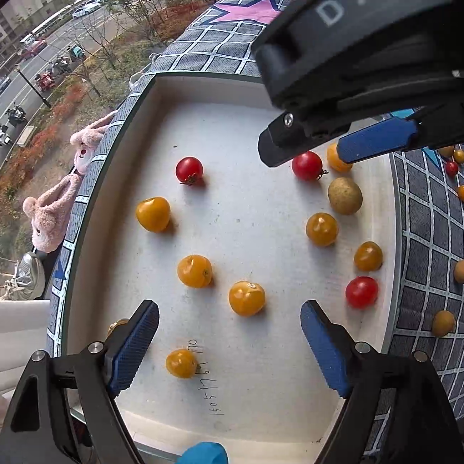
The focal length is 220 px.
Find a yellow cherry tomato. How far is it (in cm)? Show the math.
Pixel: (246, 295)
Opposite edges: (228, 298), (265, 298)
Span in pixels = 265 - 228 = 37 px
Actual span ≈ 2.2 cm
Depth = focal length · actual span / span in pixels = 220 · 2.2 / 37 = 13.1 cm
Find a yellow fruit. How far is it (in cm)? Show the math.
Pixel: (152, 211)
Opposite edges: (153, 197), (153, 231)
Span in pixels = 231 - 197 = 34 px
Actual span ≈ 2.3 cm
Depth = focal length · actual span / span in pixels = 220 · 2.3 / 34 = 14.9 cm
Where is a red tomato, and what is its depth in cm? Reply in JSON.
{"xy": [361, 292], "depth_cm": 12.9}
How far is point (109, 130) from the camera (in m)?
0.180
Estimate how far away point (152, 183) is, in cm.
16.2
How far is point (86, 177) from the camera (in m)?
0.172
